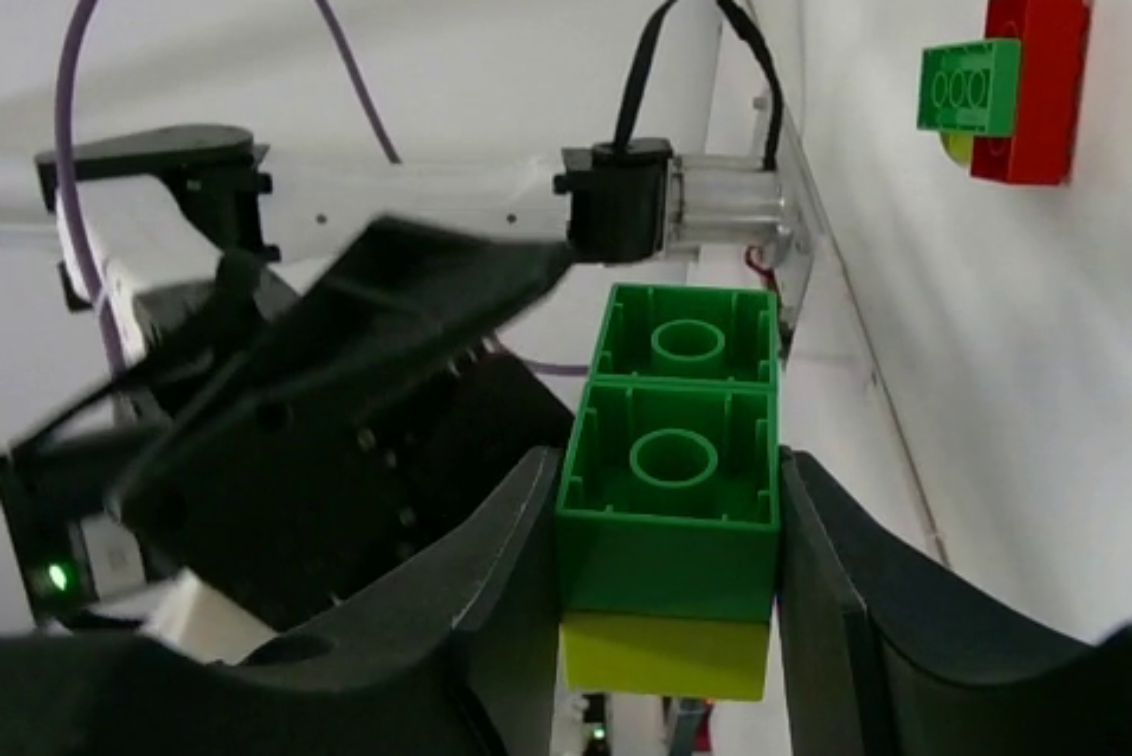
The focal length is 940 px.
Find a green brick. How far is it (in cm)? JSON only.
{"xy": [967, 93], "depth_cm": 32.7}
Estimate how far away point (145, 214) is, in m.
0.482
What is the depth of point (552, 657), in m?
0.118
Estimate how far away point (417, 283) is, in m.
0.238
